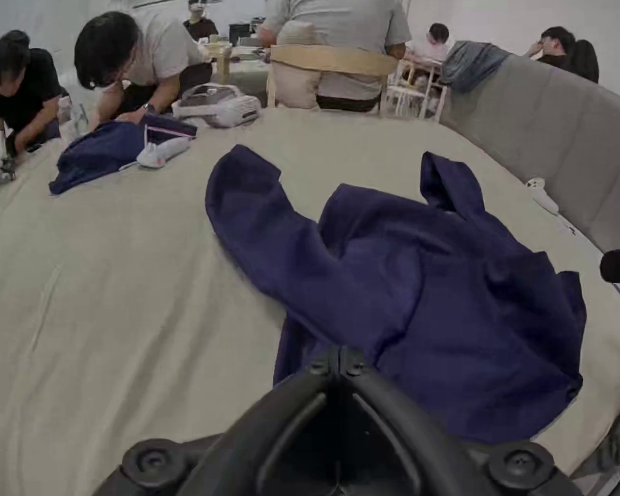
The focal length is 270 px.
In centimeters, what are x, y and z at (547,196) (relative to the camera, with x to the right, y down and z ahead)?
(62.6, -13.4, 51.6)

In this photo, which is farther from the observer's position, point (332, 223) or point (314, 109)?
point (314, 109)

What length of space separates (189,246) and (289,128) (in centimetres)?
50.8

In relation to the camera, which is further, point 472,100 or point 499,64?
point 472,100

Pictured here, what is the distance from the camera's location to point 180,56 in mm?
742

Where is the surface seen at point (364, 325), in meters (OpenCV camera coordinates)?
(0.048, 0.070, 0.234)

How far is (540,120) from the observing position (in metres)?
0.522

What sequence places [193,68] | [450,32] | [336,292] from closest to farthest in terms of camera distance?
1. [336,292]
2. [193,68]
3. [450,32]

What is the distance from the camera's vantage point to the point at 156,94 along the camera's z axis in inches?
30.28

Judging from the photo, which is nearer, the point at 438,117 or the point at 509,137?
the point at 509,137

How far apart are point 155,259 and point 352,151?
484 millimetres

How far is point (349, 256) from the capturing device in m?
0.302

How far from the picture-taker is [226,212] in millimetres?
349

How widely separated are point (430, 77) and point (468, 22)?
2.988 ft

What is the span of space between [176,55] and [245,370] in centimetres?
102.2

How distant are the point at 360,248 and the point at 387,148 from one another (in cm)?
45.0

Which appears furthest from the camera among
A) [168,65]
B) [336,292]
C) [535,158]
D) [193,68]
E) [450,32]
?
[450,32]

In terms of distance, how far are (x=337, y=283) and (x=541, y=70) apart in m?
0.864

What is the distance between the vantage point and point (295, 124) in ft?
2.433

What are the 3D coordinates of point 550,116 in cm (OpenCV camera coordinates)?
(66.5, -37.1, 48.5)

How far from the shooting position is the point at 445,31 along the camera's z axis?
2016 millimetres

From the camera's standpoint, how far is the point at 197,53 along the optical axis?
0.912 meters

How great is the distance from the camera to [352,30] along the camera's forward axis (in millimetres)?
746
